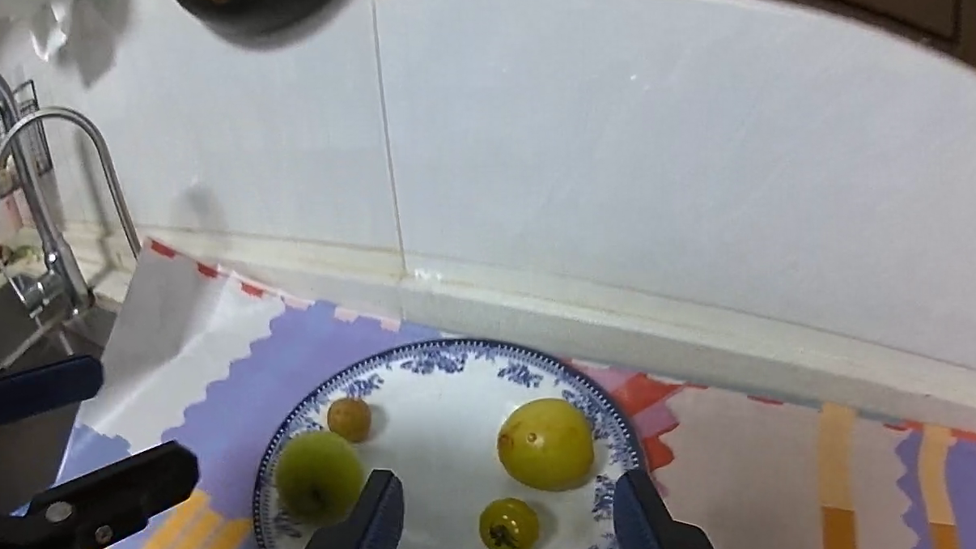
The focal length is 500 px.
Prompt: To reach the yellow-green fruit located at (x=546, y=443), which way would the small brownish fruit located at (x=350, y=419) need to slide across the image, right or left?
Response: right

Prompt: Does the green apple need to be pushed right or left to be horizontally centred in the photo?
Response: right

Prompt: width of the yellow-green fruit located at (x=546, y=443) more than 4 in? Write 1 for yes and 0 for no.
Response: 0

